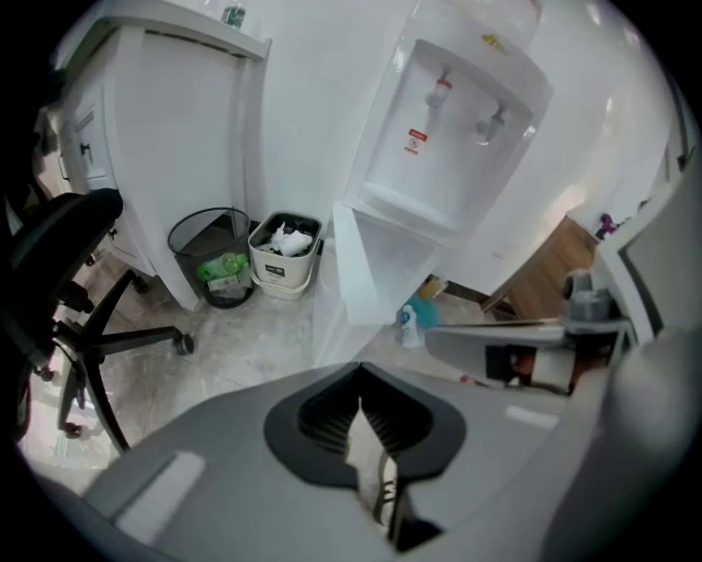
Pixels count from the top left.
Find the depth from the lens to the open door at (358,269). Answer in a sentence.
The camera's distance to the open door at (358,269) comes out to 20.9 cm.
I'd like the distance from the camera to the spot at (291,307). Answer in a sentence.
The spot at (291,307) sits 56.5 cm from the camera.
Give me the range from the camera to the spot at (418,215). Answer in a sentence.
Seen from the camera, the spot at (418,215) lies at a depth of 29.0 cm.
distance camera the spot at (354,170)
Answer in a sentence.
Seen from the camera, the spot at (354,170) lies at a depth of 27.7 cm.
